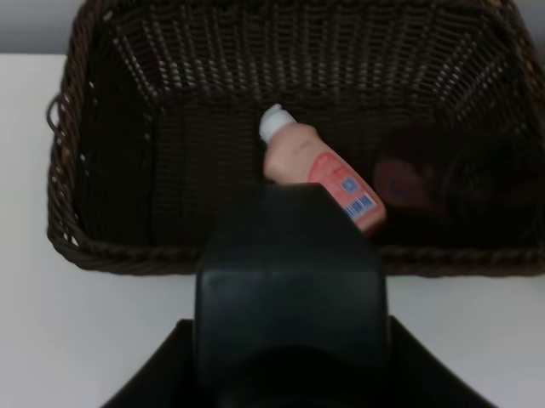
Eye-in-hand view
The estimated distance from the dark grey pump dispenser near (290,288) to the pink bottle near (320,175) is 25.3 centimetres.
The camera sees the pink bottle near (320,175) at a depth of 34.3 centimetres.
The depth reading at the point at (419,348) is 9.5 centimetres.
